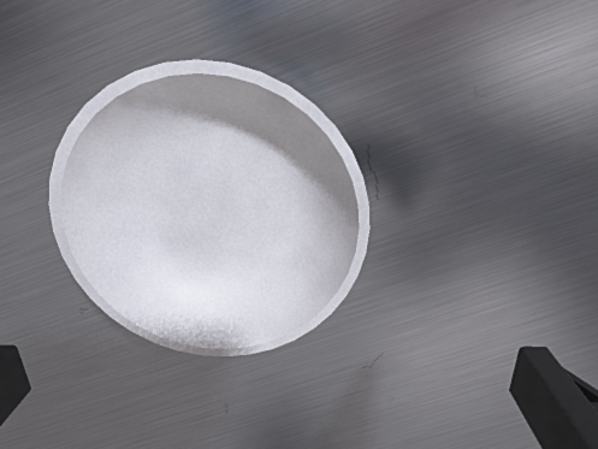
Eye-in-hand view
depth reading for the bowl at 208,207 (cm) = 13.6
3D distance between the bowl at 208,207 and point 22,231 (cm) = 6.3
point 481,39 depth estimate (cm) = 12.2
